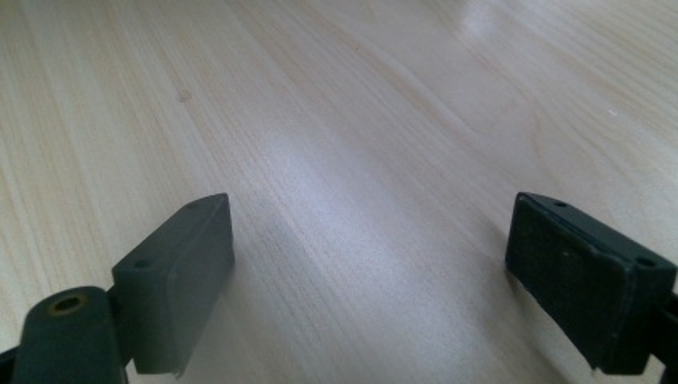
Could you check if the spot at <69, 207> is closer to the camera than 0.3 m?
yes
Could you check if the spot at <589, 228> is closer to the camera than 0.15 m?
yes
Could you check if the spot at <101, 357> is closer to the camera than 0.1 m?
yes
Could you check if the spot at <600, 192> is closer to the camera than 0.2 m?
yes
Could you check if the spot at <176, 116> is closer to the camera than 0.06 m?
no
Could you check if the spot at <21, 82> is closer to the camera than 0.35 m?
yes
